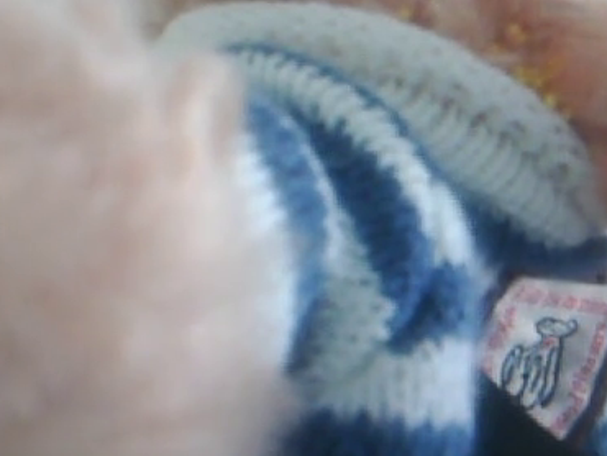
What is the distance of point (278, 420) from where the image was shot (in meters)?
0.075

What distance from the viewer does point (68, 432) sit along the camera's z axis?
2.59 inches

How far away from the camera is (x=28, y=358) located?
6.5 cm

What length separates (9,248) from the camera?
0.217ft

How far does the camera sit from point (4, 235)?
6.6cm
